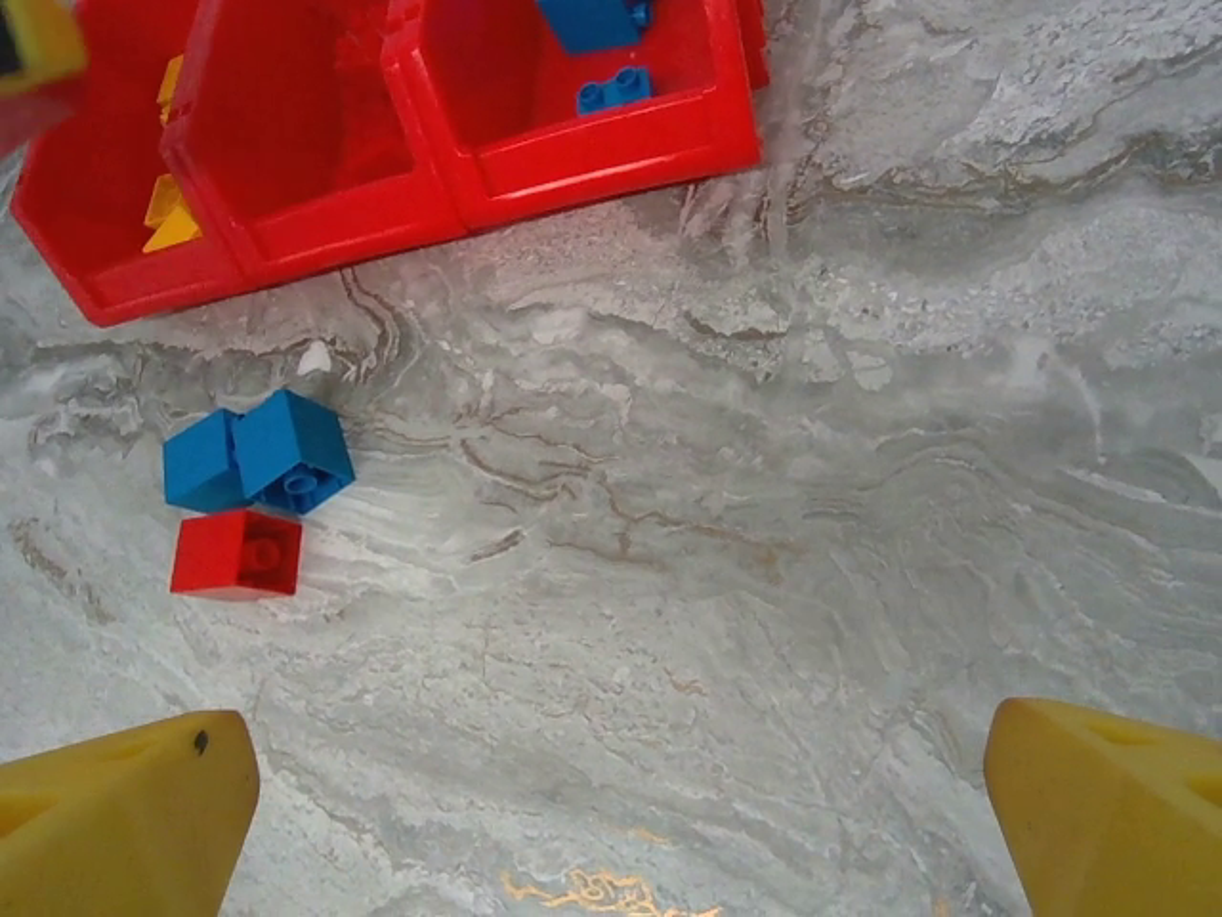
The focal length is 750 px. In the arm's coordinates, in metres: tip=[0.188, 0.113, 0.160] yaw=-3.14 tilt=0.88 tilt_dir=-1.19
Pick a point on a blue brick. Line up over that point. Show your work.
Blue brick: at (294, 463)
Spot straight below the gripper: (829, 734)
Error right in the image ≈ -0.191 m
Error up in the image ≈ 0.105 m
Image right, in the arm's axes = (cos(yaw), sin(yaw)) = (cos(-3.14), sin(-3.14)) = (-1.000, -0.002)
Image up, in the arm's axes = (-sin(yaw), cos(yaw)) = (0.002, -1.000)
Move = error right · image right + error up · image up = -0.191 · (-1.000, -0.002) + 0.105 · (0.002, -1.000) = (0.191, -0.105) m
Goal = tip + move = (0.188, 0.113) + (0.191, -0.105) = (0.379, 0.008) m
Distance to move = √(0.191² + (-0.105)²) = 0.218 m
Lined up to begin with (within 0.02 m)? 0.218 ≥ 0.02, so no
